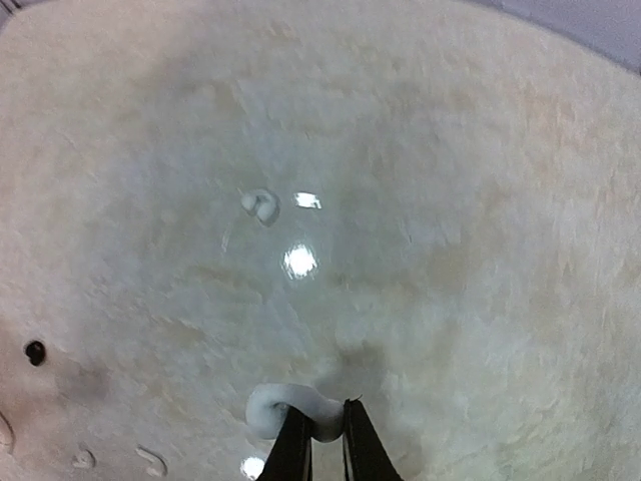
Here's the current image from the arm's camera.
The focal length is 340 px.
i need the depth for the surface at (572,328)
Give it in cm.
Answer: Roughly 25.1 cm
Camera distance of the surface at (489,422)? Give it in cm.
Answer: Roughly 23.6 cm
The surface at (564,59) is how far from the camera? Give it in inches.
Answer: Roughly 12.5 in
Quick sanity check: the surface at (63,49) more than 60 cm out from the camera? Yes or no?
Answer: No
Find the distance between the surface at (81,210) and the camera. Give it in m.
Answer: Roughly 0.277 m
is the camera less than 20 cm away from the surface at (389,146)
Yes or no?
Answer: No
